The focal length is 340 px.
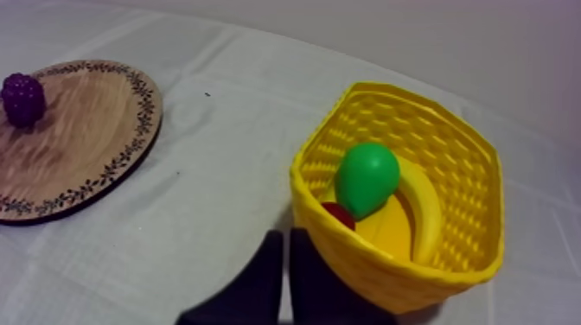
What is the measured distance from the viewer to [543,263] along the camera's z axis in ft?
1.161

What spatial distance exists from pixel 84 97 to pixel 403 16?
54.4 cm

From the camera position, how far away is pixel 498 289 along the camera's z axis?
313mm

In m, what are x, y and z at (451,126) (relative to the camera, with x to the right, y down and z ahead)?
(0.170, -0.042, 0.349)

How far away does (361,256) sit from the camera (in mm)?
210

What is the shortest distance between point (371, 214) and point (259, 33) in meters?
0.427

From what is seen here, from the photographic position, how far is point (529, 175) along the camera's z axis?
48.8 cm

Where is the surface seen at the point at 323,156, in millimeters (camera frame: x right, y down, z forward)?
(22, -7, 311)

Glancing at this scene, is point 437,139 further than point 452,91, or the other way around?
point 452,91

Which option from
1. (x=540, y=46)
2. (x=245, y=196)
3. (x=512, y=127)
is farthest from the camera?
(x=512, y=127)

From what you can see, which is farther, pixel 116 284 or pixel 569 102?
pixel 569 102

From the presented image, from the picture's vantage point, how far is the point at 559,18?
461mm

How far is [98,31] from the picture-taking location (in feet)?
1.709

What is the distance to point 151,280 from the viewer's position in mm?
251

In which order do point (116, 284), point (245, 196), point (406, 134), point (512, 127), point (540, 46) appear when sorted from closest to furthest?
point (116, 284) < point (245, 196) < point (406, 134) < point (540, 46) < point (512, 127)

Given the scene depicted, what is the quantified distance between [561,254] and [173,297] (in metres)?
0.505

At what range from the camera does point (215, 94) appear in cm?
44.8

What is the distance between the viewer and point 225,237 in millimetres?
299

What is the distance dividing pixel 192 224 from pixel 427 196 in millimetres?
247

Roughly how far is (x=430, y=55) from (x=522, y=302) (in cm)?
45.9

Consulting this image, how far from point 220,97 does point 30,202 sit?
281mm

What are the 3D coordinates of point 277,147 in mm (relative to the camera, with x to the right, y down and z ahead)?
(-27, -20, 398)
